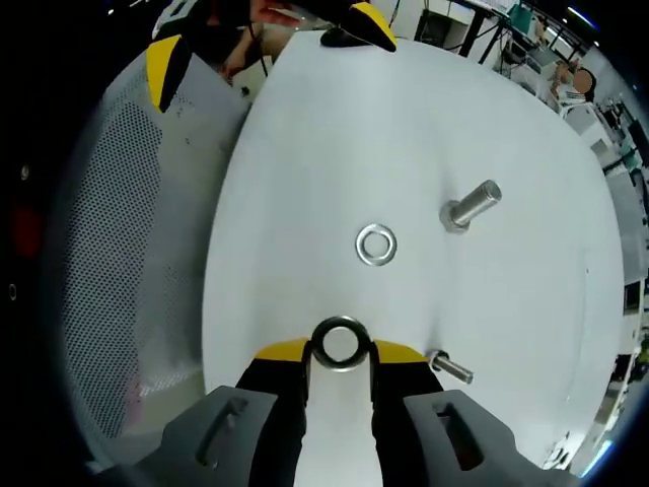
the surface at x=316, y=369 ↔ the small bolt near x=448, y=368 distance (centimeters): 10.8
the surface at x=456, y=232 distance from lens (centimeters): 18.1
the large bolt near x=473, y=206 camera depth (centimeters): 14.4
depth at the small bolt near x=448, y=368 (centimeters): 13.2
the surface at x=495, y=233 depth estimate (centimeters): 18.4
